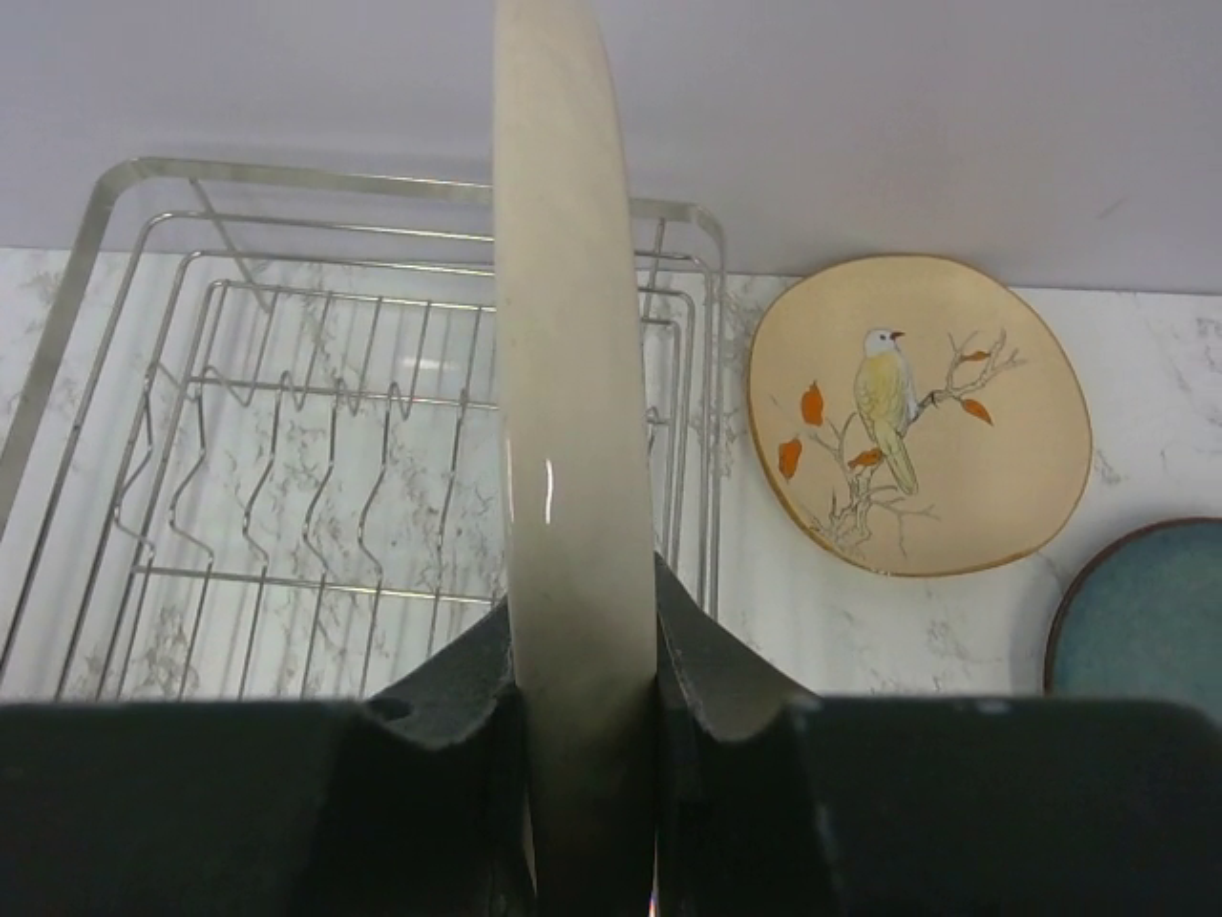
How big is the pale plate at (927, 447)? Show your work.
Real size ≈ 19.8 cm
Edge pixels: (757, 447), (1077, 383)
Size in pixels = √((1077 − 757)² + (447 − 383)²) = 326 px
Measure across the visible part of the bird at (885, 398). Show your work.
Real size ≈ 10.3 cm
Edge pixels: (871, 331), (906, 494)
Size in pixels = √((906 − 871)² + (494 − 331)²) = 167 px
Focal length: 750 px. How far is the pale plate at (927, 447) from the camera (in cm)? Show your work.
Distance from the camera = focal length × real size ÷ size in pixels = 750 × 19.8 ÷ 326 = 45.6 cm
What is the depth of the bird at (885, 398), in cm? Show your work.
Distance from the camera = focal length × real size ÷ size in pixels = 750 × 10.3 ÷ 167 = 46.3 cm
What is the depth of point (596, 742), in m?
0.084
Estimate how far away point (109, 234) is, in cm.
45.3
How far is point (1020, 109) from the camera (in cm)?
34.3
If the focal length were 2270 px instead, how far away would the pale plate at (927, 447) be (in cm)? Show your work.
Distance from the camera = focal length × real size ÷ size in pixels = 2270 × 19.8 ÷ 326 = 137.9 cm
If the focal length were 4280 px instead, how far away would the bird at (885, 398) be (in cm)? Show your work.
Distance from the camera = focal length × real size ÷ size in pixels = 4280 × 10.3 ÷ 167 = 264.0 cm
